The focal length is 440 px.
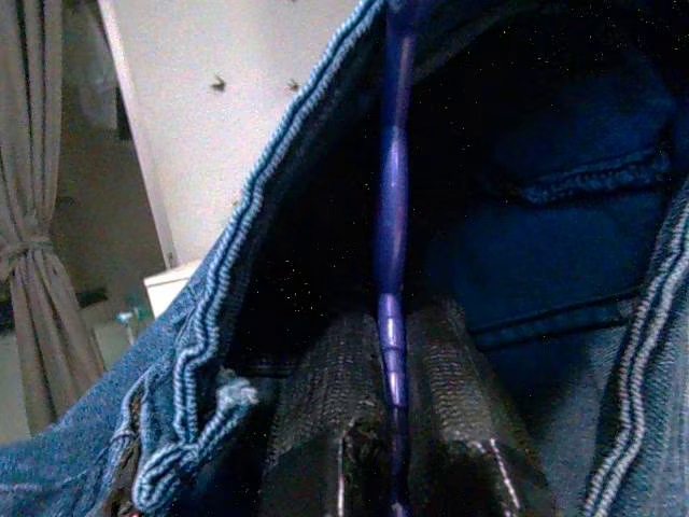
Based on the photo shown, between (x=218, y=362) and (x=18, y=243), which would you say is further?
(x=18, y=243)

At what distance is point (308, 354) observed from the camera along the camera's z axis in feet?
0.225

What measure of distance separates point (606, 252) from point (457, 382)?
73mm

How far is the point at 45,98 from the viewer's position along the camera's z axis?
1.119 m

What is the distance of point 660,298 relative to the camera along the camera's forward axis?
8.3 centimetres

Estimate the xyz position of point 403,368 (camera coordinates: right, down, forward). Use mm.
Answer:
(9, 18, 70)

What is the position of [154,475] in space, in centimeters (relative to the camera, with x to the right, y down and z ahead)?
(-3.1, 3.6, 7.0)

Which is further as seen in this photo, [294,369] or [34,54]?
[34,54]

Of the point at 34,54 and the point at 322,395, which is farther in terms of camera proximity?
the point at 34,54

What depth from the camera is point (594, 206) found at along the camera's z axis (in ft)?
0.373

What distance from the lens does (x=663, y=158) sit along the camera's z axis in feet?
0.372

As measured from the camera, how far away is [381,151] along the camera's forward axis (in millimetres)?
77

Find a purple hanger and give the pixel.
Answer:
(392, 215)

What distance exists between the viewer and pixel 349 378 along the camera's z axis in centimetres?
6.3

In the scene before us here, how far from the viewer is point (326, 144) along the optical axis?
0.248 feet

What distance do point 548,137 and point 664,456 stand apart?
0.077 metres

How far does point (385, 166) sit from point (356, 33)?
0.072 feet
